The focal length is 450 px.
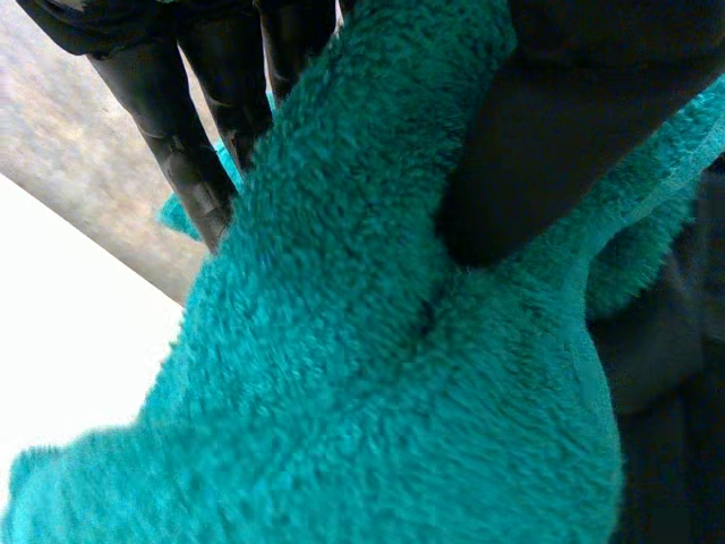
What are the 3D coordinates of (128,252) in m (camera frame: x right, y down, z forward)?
(-0.261, -0.026, 0.491)

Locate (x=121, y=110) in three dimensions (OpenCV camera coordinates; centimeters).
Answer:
(-24.7, -16.9, 45.0)

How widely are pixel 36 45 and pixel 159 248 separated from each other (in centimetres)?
22.1

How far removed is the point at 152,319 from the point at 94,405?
0.103 m

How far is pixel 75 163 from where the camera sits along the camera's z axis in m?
0.458

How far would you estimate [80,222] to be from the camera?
474mm

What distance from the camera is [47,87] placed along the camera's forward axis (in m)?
0.436

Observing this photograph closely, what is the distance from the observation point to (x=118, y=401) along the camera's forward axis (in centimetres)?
46.0

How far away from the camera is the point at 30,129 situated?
444 mm

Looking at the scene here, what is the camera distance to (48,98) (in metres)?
0.438

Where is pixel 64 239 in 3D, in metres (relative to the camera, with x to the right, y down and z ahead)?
(-0.307, -0.037, 0.452)

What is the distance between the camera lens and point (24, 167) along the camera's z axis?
1.489 ft

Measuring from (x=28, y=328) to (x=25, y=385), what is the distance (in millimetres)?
57

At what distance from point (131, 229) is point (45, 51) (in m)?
0.184

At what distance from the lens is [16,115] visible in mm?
439

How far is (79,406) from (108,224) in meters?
0.192

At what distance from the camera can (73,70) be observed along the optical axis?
1.424 ft

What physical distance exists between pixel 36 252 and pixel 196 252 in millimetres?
151
